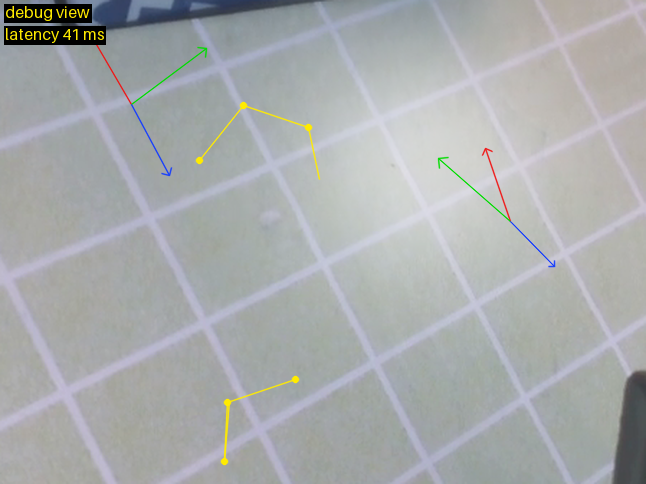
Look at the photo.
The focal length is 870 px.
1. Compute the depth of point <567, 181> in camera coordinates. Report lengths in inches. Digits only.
13.9
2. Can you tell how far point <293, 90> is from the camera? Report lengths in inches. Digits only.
12.7
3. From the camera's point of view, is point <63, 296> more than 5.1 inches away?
yes
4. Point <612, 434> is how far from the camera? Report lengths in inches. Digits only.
13.0
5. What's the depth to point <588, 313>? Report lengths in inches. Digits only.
13.4
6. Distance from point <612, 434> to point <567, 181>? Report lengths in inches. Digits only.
4.0
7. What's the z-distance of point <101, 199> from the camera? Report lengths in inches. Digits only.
11.4
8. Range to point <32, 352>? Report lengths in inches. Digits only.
10.7
